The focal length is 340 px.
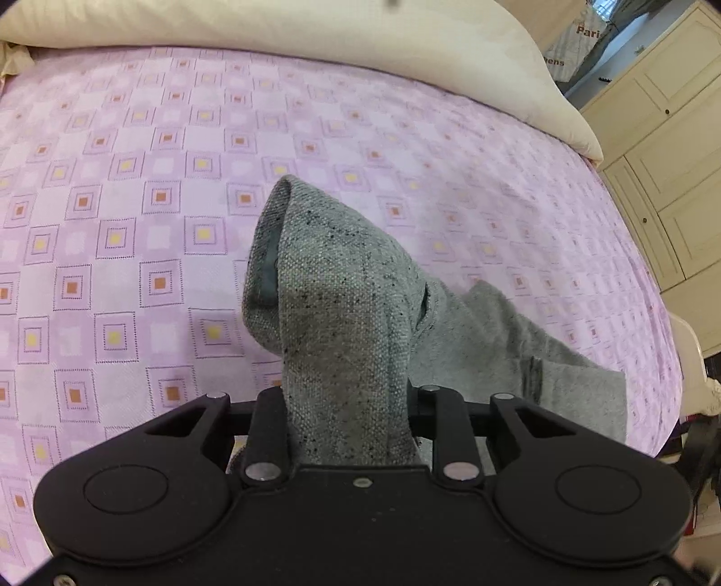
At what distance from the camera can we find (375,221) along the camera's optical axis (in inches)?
12.94

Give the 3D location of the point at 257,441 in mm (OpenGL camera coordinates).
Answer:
(-25, -33, -72)

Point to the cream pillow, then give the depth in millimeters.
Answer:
(315, 35), 383 millimeters

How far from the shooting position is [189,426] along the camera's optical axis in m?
0.08

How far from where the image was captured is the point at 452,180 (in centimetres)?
41.6

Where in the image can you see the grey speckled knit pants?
(342, 315)

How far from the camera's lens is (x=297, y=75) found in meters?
0.38

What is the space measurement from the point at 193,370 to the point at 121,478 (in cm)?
16.8

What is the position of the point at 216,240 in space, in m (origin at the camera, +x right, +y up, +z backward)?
(-0.116, 0.048, -0.250)

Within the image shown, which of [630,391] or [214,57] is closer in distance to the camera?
[214,57]

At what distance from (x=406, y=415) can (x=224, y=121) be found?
339 millimetres

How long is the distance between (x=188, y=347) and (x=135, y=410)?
2.35 inches

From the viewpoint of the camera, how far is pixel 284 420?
82mm

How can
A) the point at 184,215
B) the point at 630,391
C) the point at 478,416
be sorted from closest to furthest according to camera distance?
the point at 478,416
the point at 184,215
the point at 630,391

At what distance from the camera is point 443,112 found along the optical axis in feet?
1.59

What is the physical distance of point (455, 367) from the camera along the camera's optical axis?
0.29 meters

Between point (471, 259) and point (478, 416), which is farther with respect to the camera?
point (471, 259)

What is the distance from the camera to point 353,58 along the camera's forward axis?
1.418 ft

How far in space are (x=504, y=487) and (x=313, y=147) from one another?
0.35 meters
